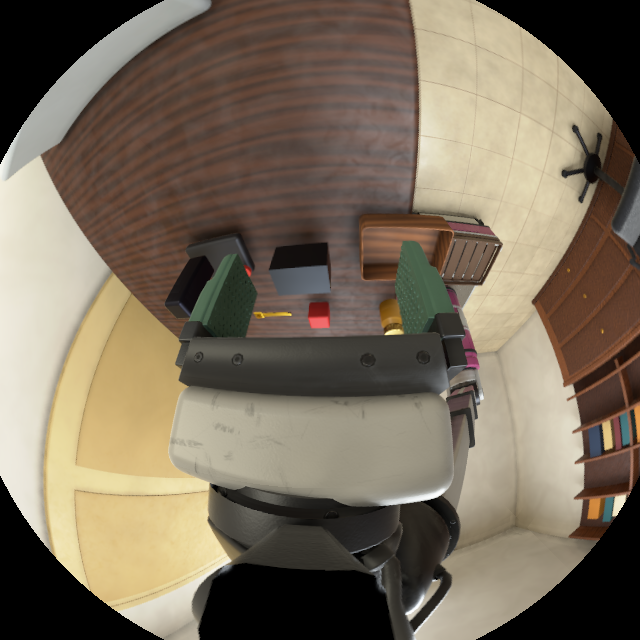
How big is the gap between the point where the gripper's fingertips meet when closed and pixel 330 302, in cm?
41.1

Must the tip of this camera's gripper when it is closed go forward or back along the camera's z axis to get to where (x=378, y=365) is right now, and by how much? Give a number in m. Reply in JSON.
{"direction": "back", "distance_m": 0.066}

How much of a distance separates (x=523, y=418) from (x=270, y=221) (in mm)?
3299

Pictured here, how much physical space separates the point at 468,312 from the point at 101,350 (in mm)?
2591

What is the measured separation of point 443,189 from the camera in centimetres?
88.5

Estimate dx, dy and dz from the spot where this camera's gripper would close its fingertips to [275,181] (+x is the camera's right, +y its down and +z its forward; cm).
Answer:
(-7.1, -18.9, 15.9)

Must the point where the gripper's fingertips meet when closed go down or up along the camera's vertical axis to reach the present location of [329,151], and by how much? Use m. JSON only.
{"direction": "up", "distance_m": 0.213}

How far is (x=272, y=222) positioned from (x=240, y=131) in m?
0.176

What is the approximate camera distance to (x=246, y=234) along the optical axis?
374mm

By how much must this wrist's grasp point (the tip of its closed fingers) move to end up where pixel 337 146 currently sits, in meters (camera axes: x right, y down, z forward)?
(0.025, -0.217, 0.109)

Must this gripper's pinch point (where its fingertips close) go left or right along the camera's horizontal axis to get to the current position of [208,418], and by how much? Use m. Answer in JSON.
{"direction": "left", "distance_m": 0.036}

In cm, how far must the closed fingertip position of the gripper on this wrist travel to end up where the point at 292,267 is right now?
19.4

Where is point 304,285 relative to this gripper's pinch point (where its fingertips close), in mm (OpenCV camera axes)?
(-25, -24, 214)

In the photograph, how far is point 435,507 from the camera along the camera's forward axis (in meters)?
0.085

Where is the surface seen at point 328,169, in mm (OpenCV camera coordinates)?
(13, -228, 269)

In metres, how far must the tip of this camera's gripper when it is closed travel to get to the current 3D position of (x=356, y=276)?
0.346

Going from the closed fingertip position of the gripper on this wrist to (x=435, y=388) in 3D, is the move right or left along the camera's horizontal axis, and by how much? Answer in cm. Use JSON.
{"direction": "right", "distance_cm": 3.4}

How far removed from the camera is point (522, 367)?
5.993 feet

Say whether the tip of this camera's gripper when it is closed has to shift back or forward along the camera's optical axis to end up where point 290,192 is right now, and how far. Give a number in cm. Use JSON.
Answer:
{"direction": "forward", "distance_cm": 17.6}

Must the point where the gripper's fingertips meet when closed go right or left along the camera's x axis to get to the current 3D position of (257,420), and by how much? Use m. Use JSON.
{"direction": "left", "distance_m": 0.018}
